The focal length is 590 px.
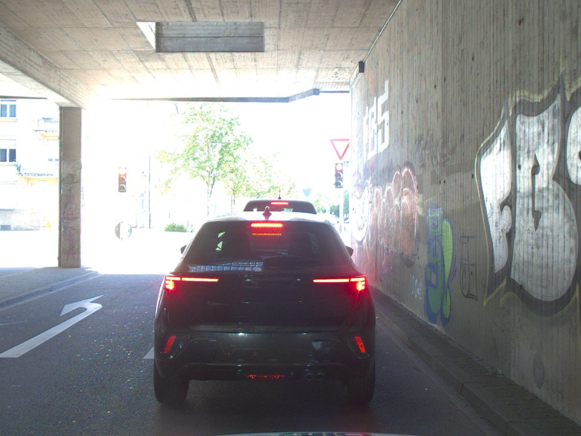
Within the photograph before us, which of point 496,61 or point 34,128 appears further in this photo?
point 34,128

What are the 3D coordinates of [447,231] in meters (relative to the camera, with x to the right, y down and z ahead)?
(1.97, 0.16, 7.34)

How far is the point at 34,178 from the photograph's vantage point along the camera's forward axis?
154 feet

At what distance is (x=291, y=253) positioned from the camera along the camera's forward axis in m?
4.40

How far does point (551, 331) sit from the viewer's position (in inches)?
183

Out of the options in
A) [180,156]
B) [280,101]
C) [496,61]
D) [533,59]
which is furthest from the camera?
[180,156]

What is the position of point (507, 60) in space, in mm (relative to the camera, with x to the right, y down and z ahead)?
(2050, -1420, 5522)

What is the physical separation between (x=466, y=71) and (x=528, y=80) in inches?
64.7

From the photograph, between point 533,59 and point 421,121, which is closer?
point 533,59

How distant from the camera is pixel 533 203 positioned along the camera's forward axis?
16.4 feet

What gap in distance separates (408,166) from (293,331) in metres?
5.72

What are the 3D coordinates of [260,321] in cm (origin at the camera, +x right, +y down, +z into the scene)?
(-22, 73, 436)

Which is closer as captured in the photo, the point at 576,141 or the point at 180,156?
the point at 576,141

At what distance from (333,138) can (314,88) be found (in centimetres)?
343

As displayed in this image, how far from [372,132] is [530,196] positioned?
7.83 meters

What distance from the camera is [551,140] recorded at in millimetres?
4666

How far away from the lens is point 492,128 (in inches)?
232

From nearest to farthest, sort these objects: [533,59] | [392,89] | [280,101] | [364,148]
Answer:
[533,59] → [392,89] → [364,148] → [280,101]

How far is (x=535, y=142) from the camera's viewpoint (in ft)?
16.2

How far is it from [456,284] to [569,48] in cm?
323

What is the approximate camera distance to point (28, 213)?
47053 mm

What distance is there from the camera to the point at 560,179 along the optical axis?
14.8ft

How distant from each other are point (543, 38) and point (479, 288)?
256cm
